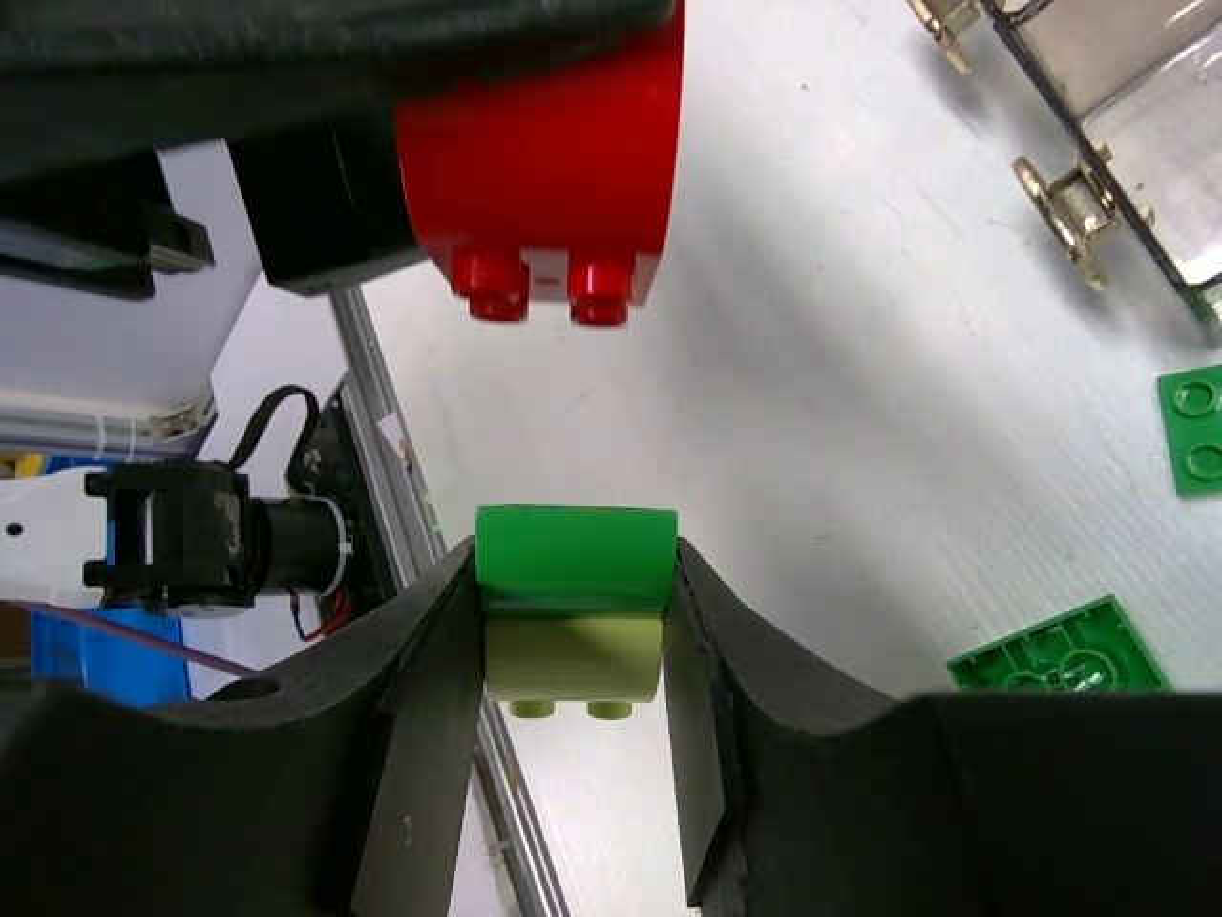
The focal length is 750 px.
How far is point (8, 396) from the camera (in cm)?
64.5
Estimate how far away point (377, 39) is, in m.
0.070
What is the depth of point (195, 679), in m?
0.720
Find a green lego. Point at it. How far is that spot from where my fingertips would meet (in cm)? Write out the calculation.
Where the fingertips would meet: at (579, 553), depth ≈ 14.9 cm
Green lego: at (1190, 396), depth ≈ 19.0 cm
Forward = object depth - fingertip depth = 19.0 - 14.9 = 4.1 cm
Right of the fingertips ≈ 15.5 cm
Down from the fingertips ≈ -3.5 cm
Total distance = √(forward² + right² + down²) = √(4.1² + 15.5² + (-3.5)²) = 16.4 cm
